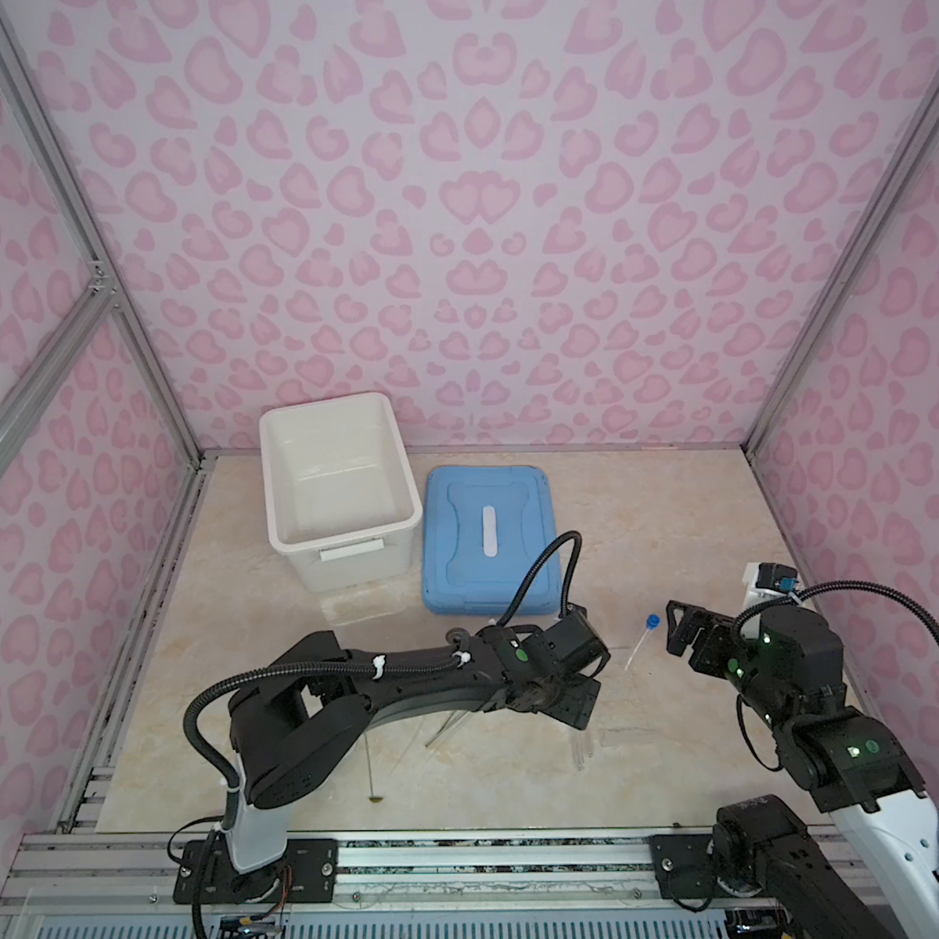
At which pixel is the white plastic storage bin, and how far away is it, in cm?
(340, 496), 115.4 cm
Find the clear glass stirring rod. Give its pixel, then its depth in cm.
(414, 735), 86.3 cm
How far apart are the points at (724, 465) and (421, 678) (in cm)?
94.5
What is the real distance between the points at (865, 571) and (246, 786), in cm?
98.6
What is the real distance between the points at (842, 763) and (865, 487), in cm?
63.0
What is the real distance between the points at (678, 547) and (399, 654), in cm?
72.3
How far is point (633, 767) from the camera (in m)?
0.83
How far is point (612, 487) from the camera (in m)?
1.18
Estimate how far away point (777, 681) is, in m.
0.56
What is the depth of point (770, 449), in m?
1.23
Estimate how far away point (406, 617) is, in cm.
99.3
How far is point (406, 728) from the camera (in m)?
0.87
